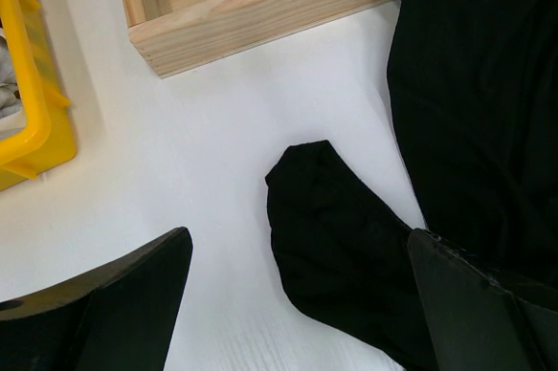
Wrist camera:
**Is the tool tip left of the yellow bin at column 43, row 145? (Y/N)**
N

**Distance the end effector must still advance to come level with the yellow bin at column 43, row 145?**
~13.7 centimeters

